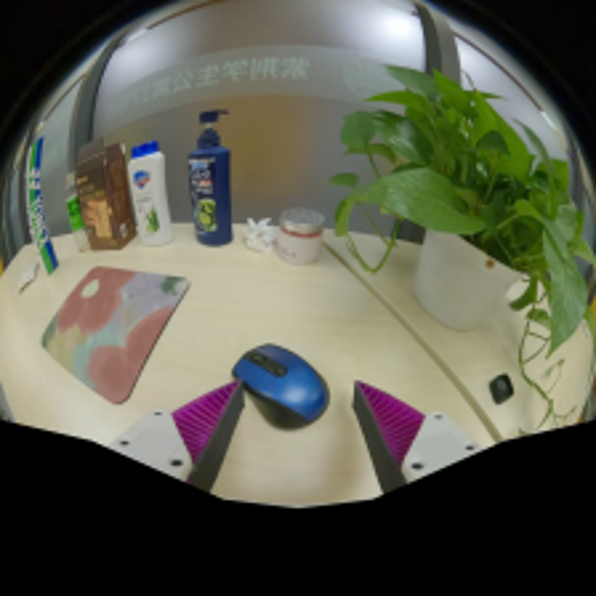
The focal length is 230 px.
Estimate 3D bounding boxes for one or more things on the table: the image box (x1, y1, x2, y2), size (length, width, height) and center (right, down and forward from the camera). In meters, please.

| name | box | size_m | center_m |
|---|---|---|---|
| blue computer mouse | [231, 343, 330, 428] | [0.083, 0.049, 0.038] | [-0.015, 0.079, 0.193] |

